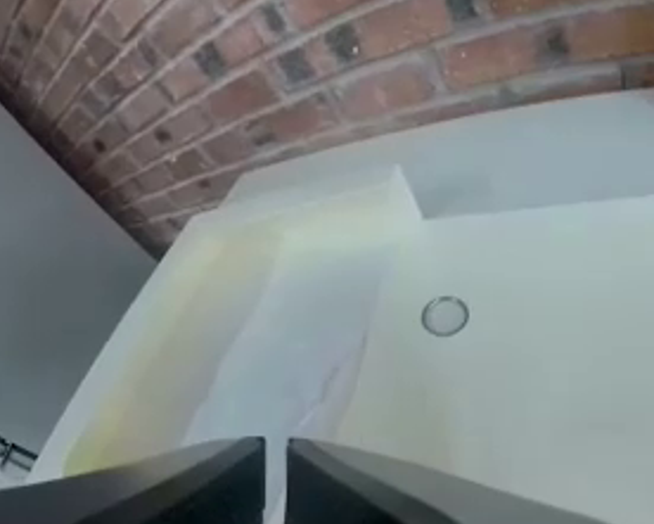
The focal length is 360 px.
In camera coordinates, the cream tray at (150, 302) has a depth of 11.9 in.
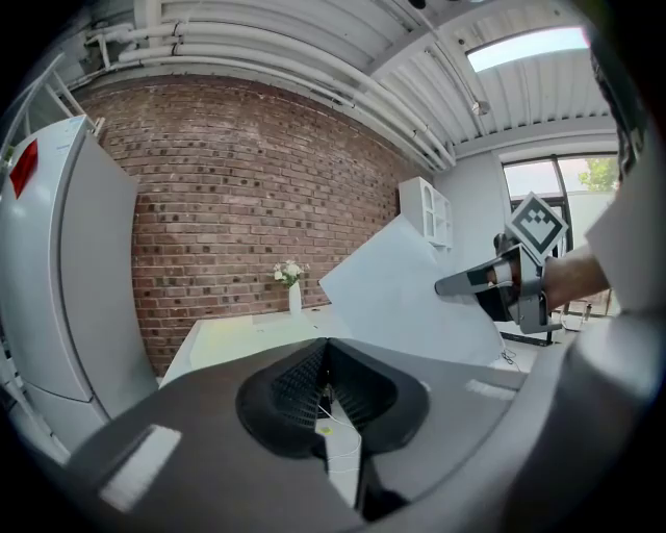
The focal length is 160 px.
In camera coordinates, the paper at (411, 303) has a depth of 8.3 in.
